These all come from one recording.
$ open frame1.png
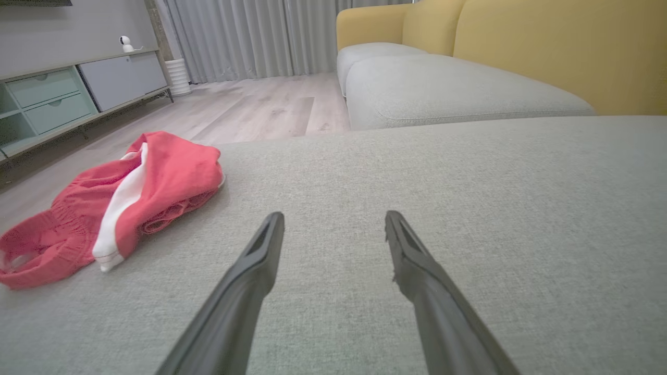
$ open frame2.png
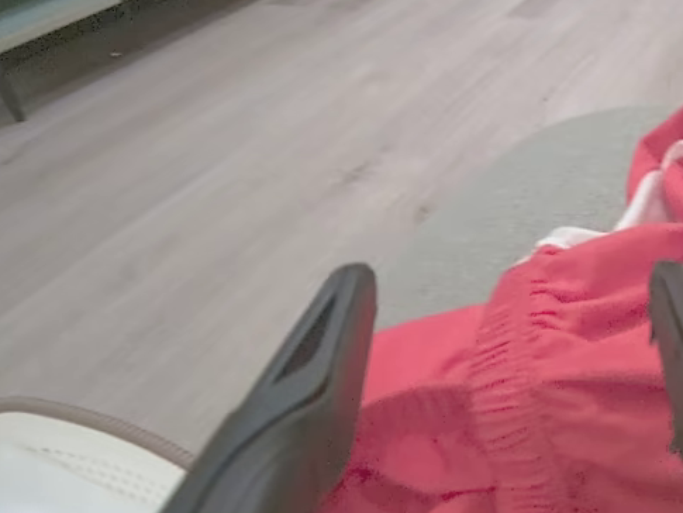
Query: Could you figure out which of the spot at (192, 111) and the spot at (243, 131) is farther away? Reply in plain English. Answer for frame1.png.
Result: the spot at (192, 111)
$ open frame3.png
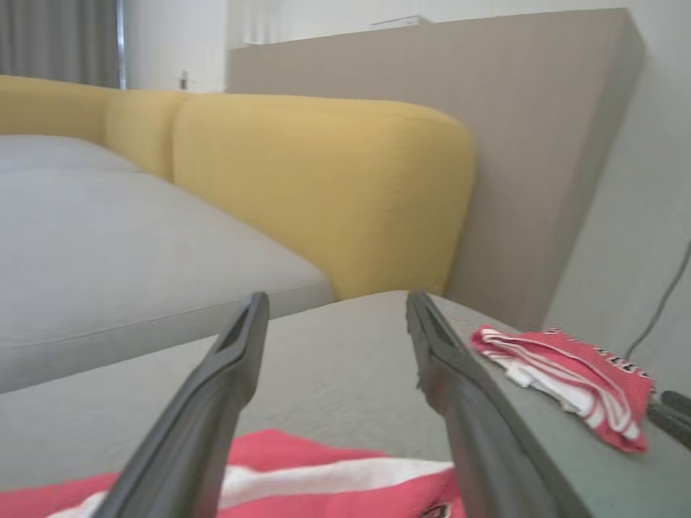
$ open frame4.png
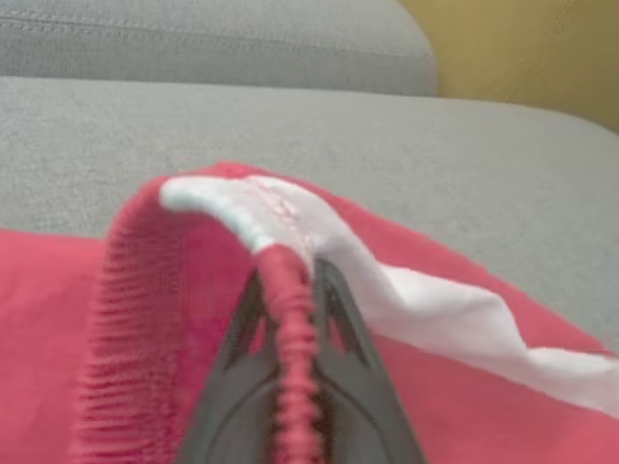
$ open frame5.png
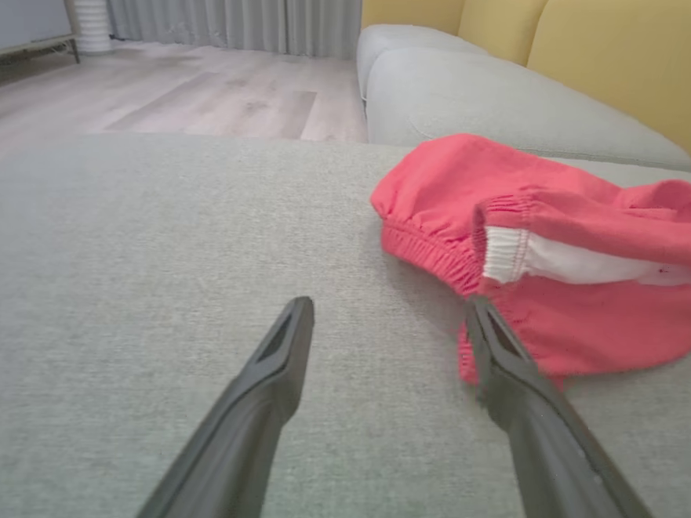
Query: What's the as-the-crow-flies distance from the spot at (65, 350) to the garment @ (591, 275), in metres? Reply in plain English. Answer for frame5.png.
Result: About 0.23 m, straight-line.
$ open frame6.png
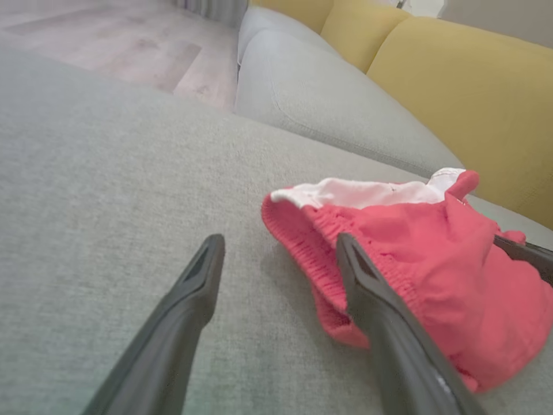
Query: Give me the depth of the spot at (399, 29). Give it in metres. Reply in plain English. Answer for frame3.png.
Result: Close to 0.96 m.
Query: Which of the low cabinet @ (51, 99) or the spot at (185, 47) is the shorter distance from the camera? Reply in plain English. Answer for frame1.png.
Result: The low cabinet @ (51, 99), it seems.
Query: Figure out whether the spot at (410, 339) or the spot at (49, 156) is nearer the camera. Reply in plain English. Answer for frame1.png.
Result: The closer one is the spot at (410, 339).
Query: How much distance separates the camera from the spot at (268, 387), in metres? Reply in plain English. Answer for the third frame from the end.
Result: Depth: 0.08 m.
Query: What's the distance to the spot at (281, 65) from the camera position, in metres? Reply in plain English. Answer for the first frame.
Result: Its depth is about 3.37 m.
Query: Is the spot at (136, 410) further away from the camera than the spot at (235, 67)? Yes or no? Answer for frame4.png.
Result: No
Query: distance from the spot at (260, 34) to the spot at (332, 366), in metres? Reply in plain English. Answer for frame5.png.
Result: Best guess: 3.78 m.
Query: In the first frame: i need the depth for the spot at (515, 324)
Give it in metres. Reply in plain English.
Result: 0.14 m, roughly.
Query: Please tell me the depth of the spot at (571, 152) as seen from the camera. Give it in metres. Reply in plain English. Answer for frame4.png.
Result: It's roughly 0.44 m from the lens.
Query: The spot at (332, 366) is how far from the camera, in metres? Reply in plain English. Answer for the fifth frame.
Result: Approximately 0.17 m.
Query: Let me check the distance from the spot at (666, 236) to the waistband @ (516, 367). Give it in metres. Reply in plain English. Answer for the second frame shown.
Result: 0.06 m
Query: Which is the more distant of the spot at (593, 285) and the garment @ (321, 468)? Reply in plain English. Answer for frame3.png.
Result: Farther: the spot at (593, 285)
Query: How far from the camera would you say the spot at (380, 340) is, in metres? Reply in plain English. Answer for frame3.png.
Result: Estimated at 0.41 m.
